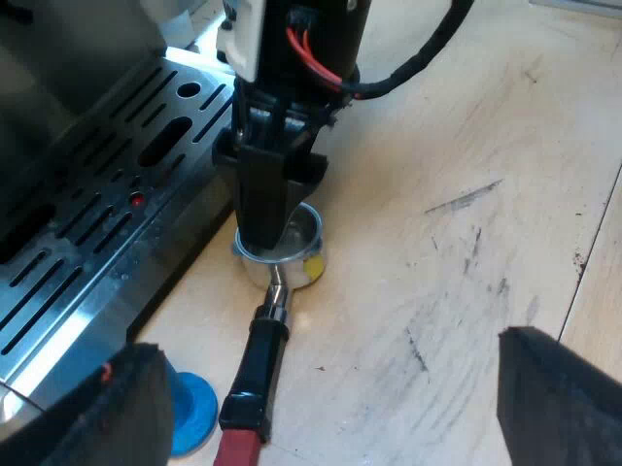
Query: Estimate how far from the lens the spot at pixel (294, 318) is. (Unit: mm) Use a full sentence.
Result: The range from the camera to the spot at pixel (294, 318) is 398 mm.
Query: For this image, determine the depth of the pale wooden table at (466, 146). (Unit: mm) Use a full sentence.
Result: The pale wooden table at (466, 146) has a depth from the camera of 483 mm.
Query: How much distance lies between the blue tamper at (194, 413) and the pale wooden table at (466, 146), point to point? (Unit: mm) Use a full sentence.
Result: From the blue tamper at (194, 413) to the pale wooden table at (466, 146) it is 298 mm.
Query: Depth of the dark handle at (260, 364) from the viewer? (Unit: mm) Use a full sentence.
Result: The estimated depth of the dark handle at (260, 364) from the camera is 354 mm.
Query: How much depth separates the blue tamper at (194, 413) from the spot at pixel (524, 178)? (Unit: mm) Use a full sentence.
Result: Subtracting the depth of the blue tamper at (194, 413) from that of the spot at pixel (524, 178) gives 108 mm.
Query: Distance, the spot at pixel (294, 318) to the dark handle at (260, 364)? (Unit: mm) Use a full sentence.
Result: The straight-line distance between the spot at pixel (294, 318) and the dark handle at (260, 364) is 53 mm.
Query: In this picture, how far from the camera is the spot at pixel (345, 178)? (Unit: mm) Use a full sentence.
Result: The distance between the lens and the spot at pixel (345, 178) is 475 mm.
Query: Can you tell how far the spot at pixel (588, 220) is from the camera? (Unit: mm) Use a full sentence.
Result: The picture puts the spot at pixel (588, 220) at a depth of 426 mm.
